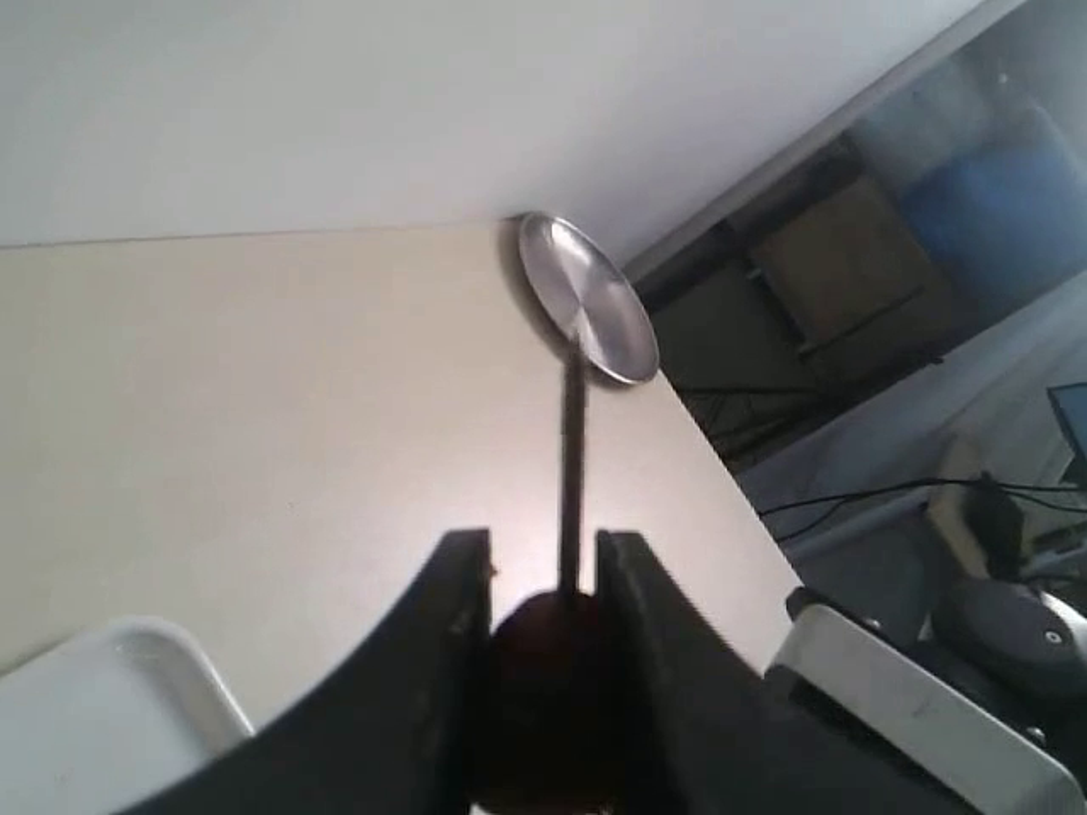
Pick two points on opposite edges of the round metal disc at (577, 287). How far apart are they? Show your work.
Actual span ≈ 20.1 cm
Edges: (520, 225), (655, 371)
Apparent span = √((655 - 520)² + (371 - 225)²) = 199 px
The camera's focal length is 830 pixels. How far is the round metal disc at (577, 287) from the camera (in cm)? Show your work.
Distance from the camera = focal length · actual span / apparent span = 830 · 20.1 / 199 = 83.8 cm
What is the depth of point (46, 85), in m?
0.312
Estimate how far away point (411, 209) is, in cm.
63.8
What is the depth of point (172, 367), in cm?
41.8
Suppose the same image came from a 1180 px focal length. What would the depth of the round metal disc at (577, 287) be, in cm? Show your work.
Distance from the camera = focal length · actual span / apparent span = 1180 · 20.1 / 199 = 119.2 cm
